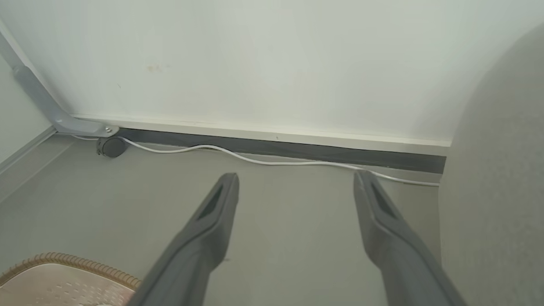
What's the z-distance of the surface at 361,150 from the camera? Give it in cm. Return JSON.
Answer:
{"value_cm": 57.7}
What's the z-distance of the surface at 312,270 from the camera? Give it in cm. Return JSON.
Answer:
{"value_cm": 44.3}
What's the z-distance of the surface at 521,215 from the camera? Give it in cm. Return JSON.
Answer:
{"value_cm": 15.4}
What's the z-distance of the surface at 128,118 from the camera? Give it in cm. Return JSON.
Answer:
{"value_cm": 77.9}
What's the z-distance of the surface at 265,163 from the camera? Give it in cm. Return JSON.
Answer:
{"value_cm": 65.2}
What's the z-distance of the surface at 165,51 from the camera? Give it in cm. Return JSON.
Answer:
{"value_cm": 58.4}
